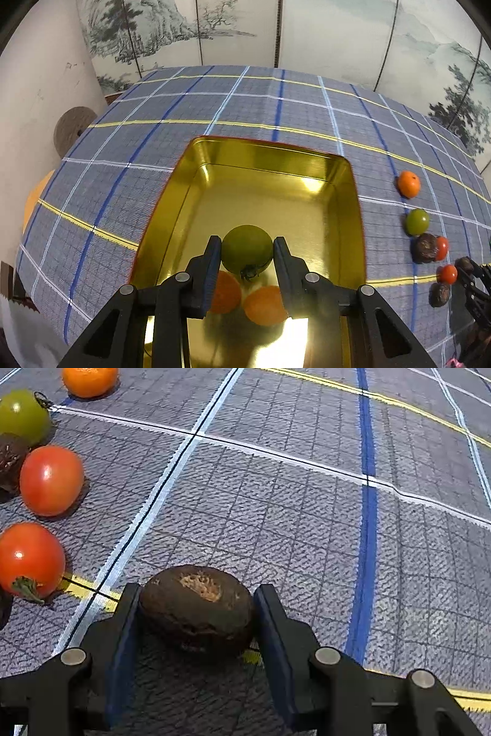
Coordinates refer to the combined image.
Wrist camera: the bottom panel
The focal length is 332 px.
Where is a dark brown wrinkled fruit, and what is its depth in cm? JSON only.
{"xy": [199, 612], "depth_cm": 9.6}
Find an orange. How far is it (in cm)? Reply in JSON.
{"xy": [89, 373], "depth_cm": 20.4}
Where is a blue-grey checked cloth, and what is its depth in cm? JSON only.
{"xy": [308, 467], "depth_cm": 17.5}
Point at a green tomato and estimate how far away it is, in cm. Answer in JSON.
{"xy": [22, 417], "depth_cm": 16.7}
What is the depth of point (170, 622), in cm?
9.6
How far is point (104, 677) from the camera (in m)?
0.072
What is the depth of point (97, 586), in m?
0.130
